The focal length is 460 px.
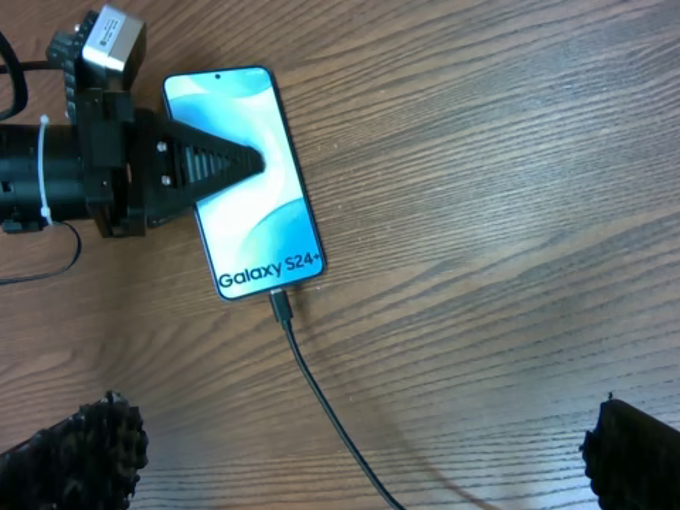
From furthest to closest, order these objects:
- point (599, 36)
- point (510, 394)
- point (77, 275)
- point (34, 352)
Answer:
point (34, 352) > point (77, 275) > point (510, 394) > point (599, 36)

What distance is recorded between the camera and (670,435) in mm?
71

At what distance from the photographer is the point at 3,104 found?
0.46 metres

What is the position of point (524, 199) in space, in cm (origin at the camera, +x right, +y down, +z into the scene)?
(11.6, -3.5, 27.9)

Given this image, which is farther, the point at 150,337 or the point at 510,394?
the point at 150,337

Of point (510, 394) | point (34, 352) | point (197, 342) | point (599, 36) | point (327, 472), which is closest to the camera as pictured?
point (599, 36)

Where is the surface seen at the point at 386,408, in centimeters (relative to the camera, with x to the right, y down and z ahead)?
(3.3, 10.9, 32.6)

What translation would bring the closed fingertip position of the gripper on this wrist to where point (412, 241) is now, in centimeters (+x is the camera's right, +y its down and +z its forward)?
(4.3, -4.4, 21.5)

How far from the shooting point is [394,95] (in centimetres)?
30.7

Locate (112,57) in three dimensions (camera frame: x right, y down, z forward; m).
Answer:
(-0.134, -0.117, 0.281)

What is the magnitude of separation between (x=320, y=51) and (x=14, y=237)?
1.169 feet

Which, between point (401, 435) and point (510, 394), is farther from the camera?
point (401, 435)

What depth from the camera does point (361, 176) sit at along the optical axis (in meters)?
0.32

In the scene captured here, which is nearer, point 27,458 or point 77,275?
point 27,458

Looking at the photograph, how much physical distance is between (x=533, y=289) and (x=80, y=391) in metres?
0.41

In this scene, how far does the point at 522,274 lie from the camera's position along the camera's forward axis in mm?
283

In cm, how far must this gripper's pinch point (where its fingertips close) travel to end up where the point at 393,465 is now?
26.2

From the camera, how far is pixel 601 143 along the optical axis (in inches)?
10.22

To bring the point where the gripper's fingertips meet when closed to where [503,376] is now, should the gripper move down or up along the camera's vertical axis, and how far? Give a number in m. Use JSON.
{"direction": "down", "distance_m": 0.044}

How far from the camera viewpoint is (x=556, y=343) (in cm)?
27.8

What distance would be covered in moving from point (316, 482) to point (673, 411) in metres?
0.25

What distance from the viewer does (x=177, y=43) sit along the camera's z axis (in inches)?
14.74

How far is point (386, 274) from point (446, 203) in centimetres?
6.4

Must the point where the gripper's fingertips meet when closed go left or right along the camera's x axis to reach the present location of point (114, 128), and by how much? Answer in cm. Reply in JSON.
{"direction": "left", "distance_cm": 12.7}

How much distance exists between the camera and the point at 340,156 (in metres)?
0.33

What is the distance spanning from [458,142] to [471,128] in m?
0.01

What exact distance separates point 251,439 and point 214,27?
1.065 feet
